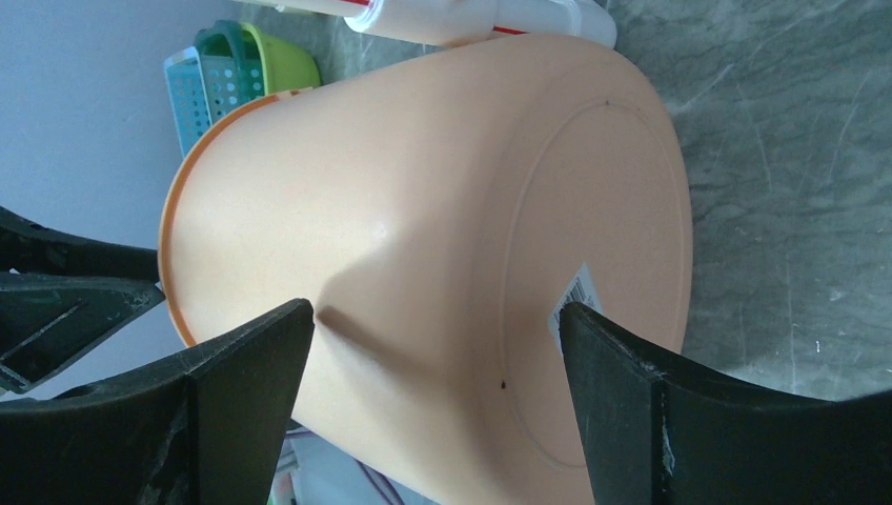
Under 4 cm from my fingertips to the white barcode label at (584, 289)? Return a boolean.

false

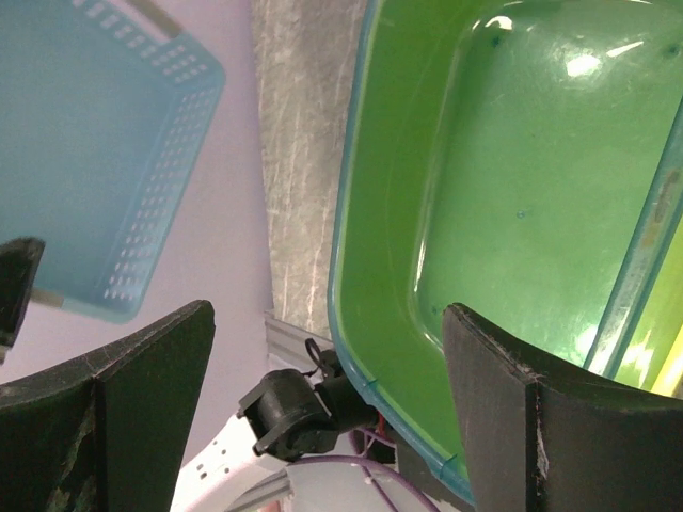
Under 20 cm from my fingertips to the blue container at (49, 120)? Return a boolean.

false

